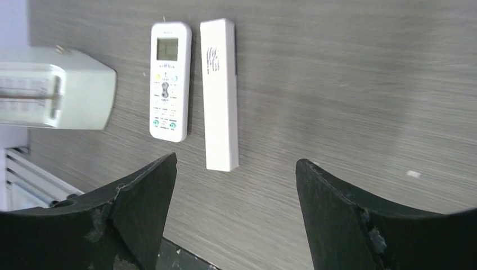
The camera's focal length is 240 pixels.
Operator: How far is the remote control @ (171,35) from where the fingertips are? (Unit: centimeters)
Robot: I estimate 18.3 centimeters.
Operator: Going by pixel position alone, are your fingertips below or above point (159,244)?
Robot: In the camera image, the fingertips are above point (159,244).
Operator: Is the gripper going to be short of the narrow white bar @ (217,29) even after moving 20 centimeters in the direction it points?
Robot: No.
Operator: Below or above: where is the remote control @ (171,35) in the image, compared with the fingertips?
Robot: The remote control @ (171,35) appears above the fingertips in the image.
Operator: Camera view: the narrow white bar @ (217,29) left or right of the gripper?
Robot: Left.
